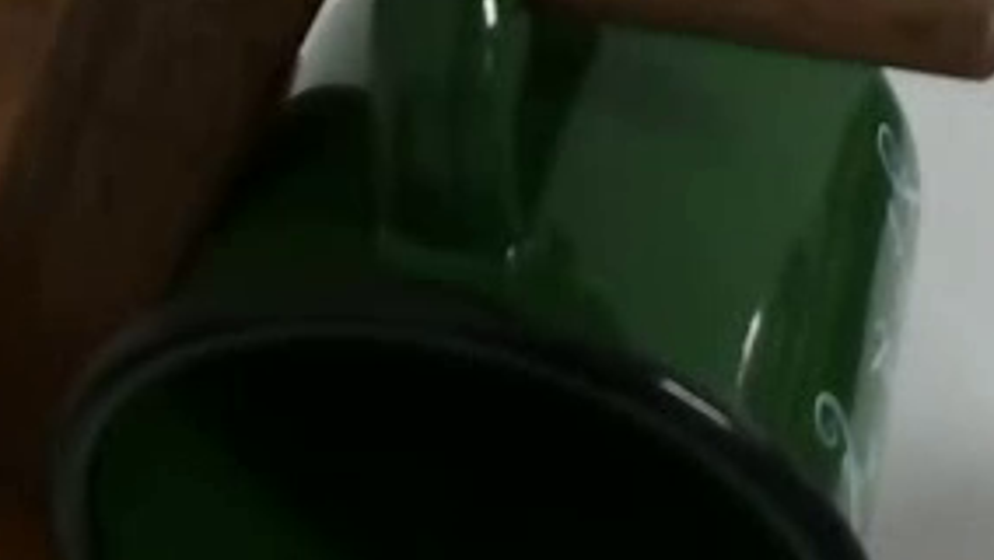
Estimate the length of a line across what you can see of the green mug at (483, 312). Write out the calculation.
True size ~ 7.5 cm
Endpoints: (253, 165), (863, 556)
Size in the image = sqrt((863 - 253)**2 + (556 - 165)**2) = 725 px
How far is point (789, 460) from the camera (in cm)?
20.0
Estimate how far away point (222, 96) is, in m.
0.214
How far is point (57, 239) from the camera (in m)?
0.244
